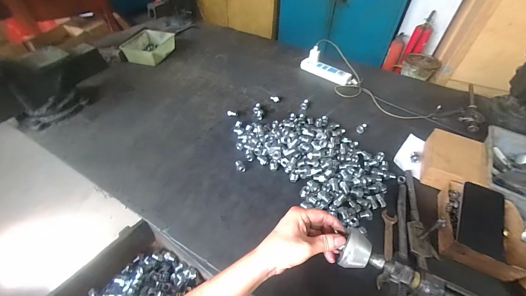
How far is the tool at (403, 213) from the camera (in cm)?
54.2
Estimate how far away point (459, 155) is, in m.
0.584
